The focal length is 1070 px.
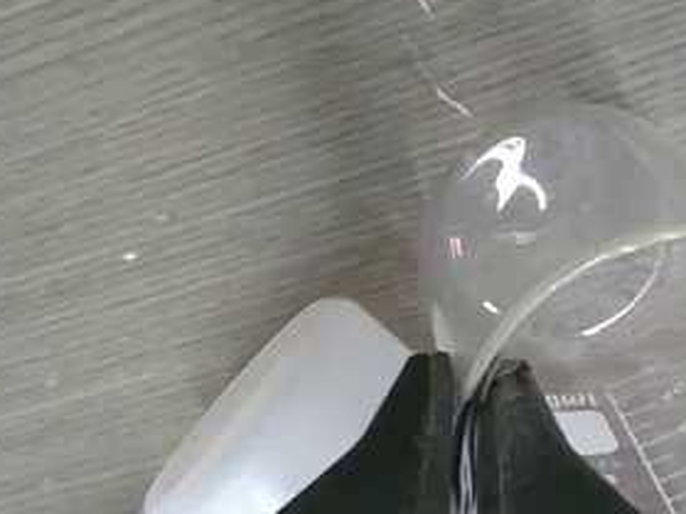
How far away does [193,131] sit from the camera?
0.23 meters

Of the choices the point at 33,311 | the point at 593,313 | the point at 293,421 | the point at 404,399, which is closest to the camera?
the point at 404,399

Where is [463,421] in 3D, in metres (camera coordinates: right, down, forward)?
(0.014, 0.018, 0.117)

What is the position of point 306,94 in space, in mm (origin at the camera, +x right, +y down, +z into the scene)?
(-7, -33, 218)

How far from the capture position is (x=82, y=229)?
0.24m

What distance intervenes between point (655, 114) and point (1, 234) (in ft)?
0.46

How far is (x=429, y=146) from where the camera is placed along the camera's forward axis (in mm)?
217

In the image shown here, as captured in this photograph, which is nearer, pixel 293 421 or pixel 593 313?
pixel 293 421

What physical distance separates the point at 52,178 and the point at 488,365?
0.13m

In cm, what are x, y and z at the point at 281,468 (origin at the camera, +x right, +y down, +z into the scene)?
(-1.0, 3.8, 19.4)

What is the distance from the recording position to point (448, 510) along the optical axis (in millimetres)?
93

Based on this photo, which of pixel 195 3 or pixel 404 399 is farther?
pixel 195 3

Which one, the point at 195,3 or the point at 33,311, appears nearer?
the point at 195,3

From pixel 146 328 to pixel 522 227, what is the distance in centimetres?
8.7

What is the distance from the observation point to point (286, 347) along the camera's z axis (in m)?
0.21

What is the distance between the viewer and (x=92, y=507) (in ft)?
0.85

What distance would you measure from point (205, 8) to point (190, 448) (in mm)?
87

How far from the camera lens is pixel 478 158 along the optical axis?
0.21m

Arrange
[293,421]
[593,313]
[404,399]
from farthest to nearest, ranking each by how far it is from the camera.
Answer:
[593,313] > [293,421] > [404,399]

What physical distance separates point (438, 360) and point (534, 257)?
81 mm

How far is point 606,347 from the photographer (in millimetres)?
222

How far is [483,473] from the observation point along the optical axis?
10.0 cm

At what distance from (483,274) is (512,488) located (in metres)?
0.13
